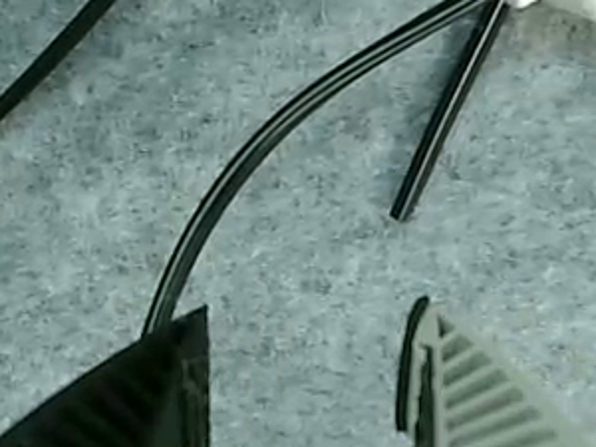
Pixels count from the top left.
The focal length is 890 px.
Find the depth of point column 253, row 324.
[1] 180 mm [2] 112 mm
[1]
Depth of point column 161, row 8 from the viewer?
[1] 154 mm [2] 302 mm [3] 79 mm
[1]
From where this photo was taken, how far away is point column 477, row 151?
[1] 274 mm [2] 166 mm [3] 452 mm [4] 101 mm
[2]
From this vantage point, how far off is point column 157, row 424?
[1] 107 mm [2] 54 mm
[1]
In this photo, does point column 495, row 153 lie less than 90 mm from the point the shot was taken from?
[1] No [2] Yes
[1]
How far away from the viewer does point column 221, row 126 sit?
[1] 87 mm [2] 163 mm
[2]
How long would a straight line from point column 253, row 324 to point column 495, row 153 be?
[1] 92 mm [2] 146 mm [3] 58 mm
[3]
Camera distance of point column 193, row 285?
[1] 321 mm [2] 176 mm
[2]
